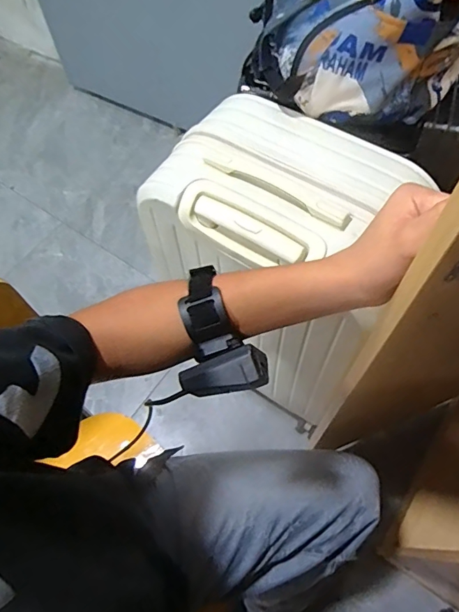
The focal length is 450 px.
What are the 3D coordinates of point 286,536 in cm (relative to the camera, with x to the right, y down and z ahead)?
(7.5, 30.4, 59.9)

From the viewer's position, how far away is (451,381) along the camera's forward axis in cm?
88.8

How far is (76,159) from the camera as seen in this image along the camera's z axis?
5.139 feet

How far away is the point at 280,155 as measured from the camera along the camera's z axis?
63.6 cm

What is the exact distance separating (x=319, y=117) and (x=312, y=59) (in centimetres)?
8.2

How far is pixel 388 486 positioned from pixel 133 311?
0.885 meters

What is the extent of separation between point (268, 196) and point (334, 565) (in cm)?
53.2

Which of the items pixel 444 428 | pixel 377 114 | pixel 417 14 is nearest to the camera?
pixel 417 14

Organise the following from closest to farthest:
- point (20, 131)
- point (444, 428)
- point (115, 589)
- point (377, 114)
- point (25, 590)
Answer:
1. point (25, 590)
2. point (115, 589)
3. point (377, 114)
4. point (444, 428)
5. point (20, 131)

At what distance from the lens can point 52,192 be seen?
4.830 feet

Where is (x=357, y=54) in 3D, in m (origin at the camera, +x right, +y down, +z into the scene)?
(0.162, -0.319, 0.575)

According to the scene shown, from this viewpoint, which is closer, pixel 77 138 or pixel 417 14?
pixel 417 14

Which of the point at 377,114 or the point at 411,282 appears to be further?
the point at 377,114

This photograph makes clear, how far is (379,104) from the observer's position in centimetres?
62.9

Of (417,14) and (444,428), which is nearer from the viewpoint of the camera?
(417,14)

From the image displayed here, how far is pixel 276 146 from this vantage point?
64.0 centimetres

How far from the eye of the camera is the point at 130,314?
0.370 metres

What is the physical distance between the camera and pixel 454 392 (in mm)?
929

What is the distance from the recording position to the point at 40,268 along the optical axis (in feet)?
4.355

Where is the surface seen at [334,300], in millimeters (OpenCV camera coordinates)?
(80, -4, 346)

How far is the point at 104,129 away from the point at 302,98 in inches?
45.30

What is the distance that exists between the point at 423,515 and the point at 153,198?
80.2 cm

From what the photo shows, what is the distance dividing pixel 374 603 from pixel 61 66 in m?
1.916
